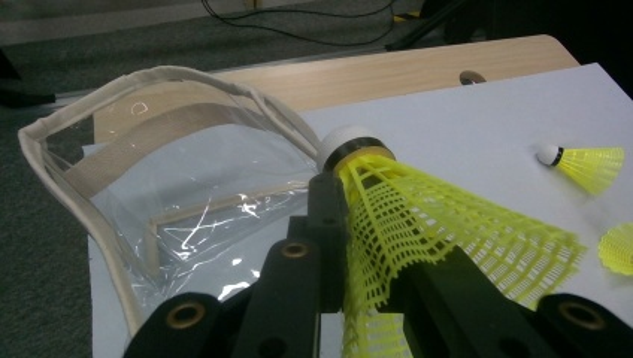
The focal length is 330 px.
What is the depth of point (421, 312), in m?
0.07
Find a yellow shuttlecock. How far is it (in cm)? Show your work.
Location: (615, 242)
Edge pixels: (615, 227), (615, 272)
Size in the image = 272 − 227 = 45 px
Physical size ≈ 5.3 cm
Distance = focal length × physical size ÷ size in the image = 330 × 5.3 ÷ 45 = 38.9 cm
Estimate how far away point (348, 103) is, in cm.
46.3
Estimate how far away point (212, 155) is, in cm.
36.7
